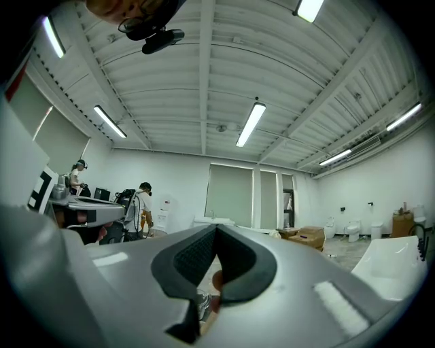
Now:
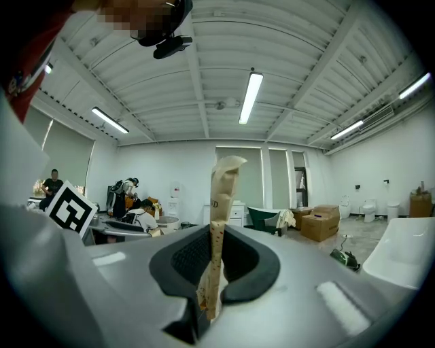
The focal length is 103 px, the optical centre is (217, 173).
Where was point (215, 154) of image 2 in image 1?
[209, 171]
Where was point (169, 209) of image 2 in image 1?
[158, 221]
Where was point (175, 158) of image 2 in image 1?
[169, 170]
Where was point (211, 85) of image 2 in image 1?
[215, 108]
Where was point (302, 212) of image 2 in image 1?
[288, 232]
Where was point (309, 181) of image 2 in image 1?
[296, 203]
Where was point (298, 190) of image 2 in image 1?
[285, 211]
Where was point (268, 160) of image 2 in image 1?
[258, 181]
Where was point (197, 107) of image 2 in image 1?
[199, 125]
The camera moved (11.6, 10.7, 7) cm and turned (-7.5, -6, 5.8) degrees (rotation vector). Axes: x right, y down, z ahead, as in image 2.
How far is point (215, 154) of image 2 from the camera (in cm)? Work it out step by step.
Match in image 1: (209, 171)
Lens distortion: small
With the camera's turn undone = (209, 171) rotated by (7.5, 6, -5.8) degrees = (219, 158)
Disparity in x = 219 - 215 = 4 px, too small to triangulate
Estimated depth ≈ 322.6 cm
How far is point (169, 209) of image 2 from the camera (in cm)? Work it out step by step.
Match in image 1: (158, 221)
Lens distortion: too large to triangulate
Estimated depth ≈ 255.7 cm
